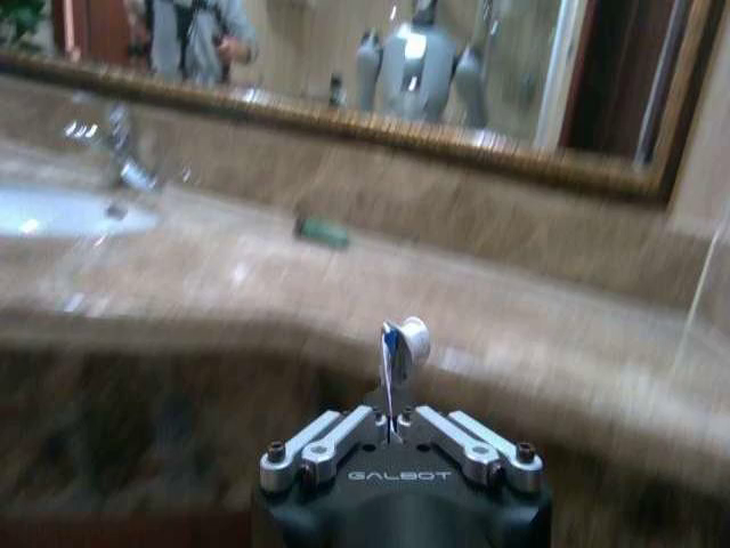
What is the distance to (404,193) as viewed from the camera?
72.1 cm

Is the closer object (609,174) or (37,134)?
(609,174)

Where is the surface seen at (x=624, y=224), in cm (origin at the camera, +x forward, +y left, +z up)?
(63.7, -44.5, 7.6)

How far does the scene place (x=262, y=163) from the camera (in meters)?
0.782

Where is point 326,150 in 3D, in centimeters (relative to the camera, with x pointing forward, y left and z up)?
(74.4, 8.1, 19.9)

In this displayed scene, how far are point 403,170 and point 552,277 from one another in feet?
1.031

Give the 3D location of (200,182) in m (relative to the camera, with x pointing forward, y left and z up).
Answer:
(0.823, 0.371, 0.168)

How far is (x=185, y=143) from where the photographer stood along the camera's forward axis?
32.12 inches

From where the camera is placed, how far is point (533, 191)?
66.3 centimetres

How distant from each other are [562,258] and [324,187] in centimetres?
46.5

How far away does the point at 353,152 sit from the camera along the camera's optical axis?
0.731 meters

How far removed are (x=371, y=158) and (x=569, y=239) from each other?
1.252 ft

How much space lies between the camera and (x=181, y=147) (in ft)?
2.686

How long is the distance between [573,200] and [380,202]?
1.140 ft

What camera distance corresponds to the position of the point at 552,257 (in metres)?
0.674

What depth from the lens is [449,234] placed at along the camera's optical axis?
0.712 m

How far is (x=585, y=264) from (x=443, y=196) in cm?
27.0

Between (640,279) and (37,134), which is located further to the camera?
(37,134)

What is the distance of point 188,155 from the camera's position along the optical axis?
81.9 cm

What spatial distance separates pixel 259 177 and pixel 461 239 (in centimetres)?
42.9
